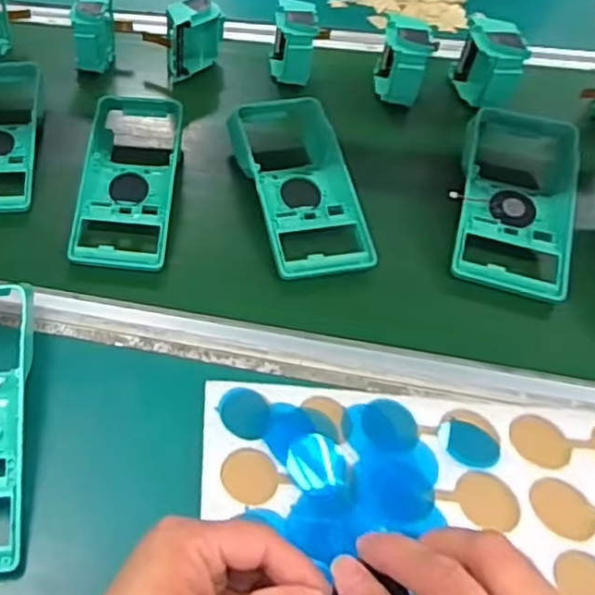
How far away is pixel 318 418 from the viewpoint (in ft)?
1.51

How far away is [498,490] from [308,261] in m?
0.20

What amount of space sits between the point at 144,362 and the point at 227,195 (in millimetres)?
203

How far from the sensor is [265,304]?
0.54m

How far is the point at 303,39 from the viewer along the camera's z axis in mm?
675

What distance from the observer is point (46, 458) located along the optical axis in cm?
43.0

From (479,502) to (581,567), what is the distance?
2.17 inches

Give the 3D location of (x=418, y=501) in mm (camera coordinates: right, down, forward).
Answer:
(62, 115, 444)

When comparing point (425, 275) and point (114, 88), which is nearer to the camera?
point (425, 275)

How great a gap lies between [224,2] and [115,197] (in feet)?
1.66

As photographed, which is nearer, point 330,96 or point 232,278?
point 232,278

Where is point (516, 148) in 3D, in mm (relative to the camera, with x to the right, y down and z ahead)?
(207, -154, 709)

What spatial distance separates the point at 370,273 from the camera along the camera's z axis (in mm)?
583

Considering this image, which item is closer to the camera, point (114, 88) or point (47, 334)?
point (47, 334)

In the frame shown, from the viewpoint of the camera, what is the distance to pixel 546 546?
1.460ft

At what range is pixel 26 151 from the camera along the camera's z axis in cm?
57.2

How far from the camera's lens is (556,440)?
48.8 centimetres

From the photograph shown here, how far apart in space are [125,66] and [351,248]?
364mm

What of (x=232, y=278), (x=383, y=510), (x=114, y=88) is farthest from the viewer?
(x=114, y=88)

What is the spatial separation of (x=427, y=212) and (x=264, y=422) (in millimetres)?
270

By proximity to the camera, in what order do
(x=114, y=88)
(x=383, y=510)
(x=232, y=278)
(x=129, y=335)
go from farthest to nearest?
(x=114, y=88), (x=232, y=278), (x=129, y=335), (x=383, y=510)

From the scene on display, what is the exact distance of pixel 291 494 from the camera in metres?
0.43

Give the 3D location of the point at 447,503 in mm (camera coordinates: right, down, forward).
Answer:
(79, 115, 447)
